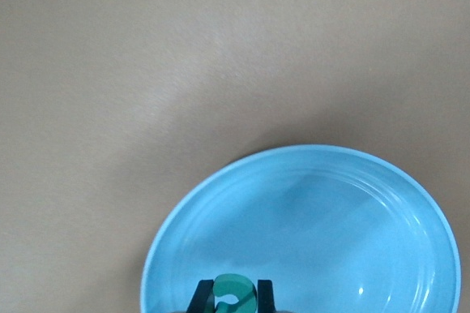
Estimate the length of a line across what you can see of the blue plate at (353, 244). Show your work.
True size ≈ 18.4 cm
Opposite edges: (162, 226), (459, 271)
Size in pixels = √((459 - 162)² + (271 - 226)²) = 300 px
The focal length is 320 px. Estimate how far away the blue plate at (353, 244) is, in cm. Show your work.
Depth = focal length · true size / size in pixels = 320 · 18.4 / 300 = 19.6 cm
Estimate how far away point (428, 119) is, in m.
0.200
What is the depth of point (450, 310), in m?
0.202
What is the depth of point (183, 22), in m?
0.179
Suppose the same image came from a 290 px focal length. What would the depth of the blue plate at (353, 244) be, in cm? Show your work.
Depth = focal length · true size / size in pixels = 290 · 18.4 / 300 = 17.8 cm
